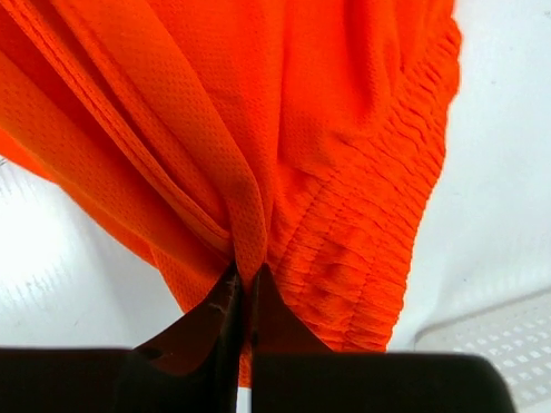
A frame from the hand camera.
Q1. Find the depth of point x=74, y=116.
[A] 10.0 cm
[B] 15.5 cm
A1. [B] 15.5 cm

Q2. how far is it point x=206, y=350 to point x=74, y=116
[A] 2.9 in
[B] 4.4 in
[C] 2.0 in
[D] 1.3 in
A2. [B] 4.4 in

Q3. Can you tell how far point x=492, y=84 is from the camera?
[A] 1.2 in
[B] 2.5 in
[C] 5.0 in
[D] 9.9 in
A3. [D] 9.9 in

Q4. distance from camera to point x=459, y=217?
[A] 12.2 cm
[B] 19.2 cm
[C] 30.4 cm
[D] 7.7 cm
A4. [C] 30.4 cm

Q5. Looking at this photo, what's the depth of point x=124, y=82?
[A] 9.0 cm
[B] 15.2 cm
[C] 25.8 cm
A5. [B] 15.2 cm

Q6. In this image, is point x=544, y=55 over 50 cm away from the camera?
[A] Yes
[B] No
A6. [B] No

